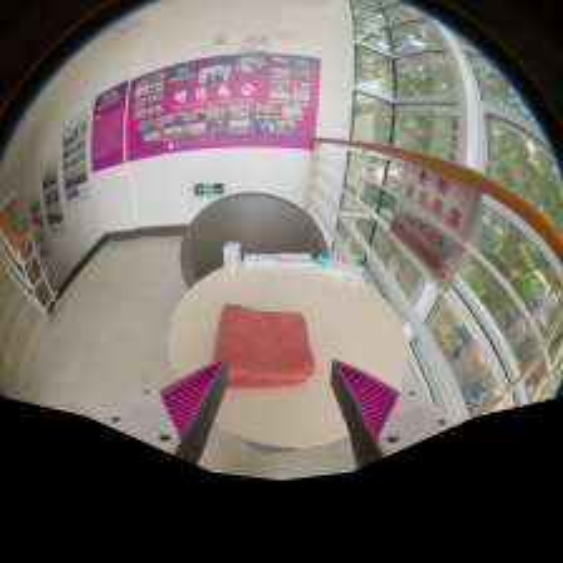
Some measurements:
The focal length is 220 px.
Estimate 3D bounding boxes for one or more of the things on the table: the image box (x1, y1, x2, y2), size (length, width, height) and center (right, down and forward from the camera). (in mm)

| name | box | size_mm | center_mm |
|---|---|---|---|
| red folded towel | [214, 304, 317, 390] | [187, 179, 46] | [-39, 129, 433] |

